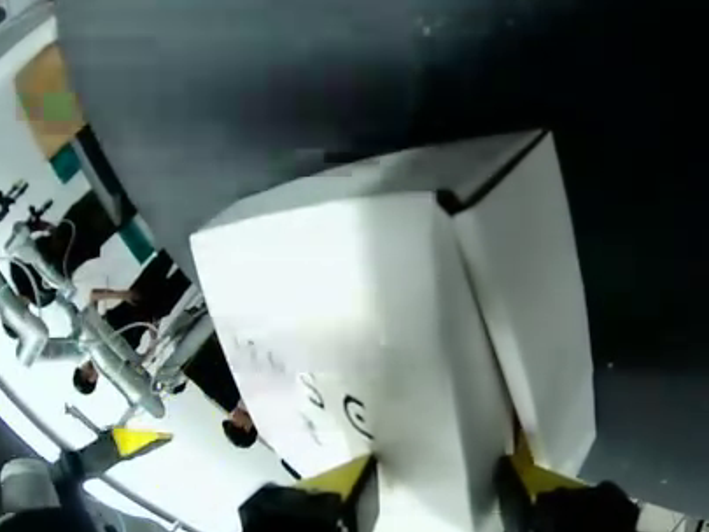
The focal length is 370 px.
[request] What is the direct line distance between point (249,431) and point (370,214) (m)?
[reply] The distance separating point (249,431) and point (370,214) is roughly 2.869 m.
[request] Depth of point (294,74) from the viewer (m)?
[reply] Point (294,74) has a depth from the camera of 0.117 m.
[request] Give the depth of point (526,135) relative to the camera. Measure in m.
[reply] In camera coordinates, point (526,135) has a depth of 0.074 m.
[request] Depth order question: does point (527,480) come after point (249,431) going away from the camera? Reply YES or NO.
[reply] NO
